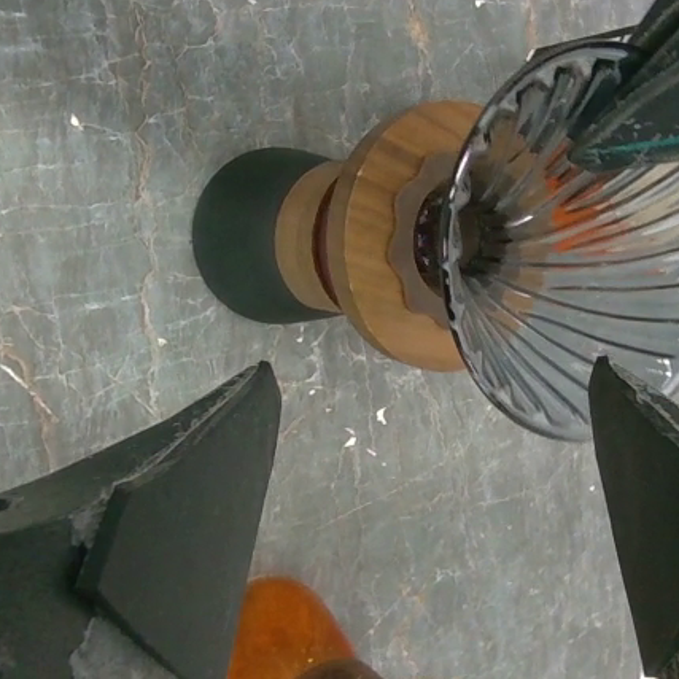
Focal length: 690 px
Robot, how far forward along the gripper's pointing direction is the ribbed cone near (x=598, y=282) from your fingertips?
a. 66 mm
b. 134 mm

a.

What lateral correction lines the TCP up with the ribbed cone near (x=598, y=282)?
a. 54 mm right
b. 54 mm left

a.

